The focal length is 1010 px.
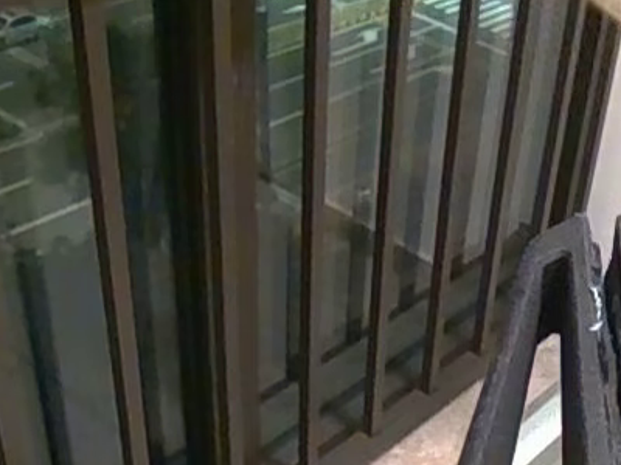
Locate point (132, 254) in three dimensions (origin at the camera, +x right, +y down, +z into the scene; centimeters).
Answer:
(-16.8, 2.4, 104.2)

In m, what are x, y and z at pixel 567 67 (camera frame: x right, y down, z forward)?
(0.378, -0.244, 1.467)

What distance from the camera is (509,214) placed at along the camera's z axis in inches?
59.17

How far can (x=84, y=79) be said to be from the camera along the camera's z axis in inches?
35.68

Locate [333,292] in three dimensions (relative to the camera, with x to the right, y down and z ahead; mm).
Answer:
(31, 77, 1283)

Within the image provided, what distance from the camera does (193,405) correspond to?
120.5 cm

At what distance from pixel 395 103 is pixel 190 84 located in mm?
282

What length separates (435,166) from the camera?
131.7 centimetres

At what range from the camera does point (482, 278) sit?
1.52 metres

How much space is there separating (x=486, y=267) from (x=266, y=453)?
1.416ft

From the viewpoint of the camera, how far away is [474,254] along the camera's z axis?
148.2cm

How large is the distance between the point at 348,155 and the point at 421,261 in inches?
10.19

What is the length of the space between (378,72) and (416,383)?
0.55m

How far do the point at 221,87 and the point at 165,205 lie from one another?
0.14 meters

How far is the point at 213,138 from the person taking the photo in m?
1.00

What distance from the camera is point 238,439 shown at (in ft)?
4.00

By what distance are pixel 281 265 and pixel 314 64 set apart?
24.8 cm

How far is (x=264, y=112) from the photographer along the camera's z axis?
1.07 m
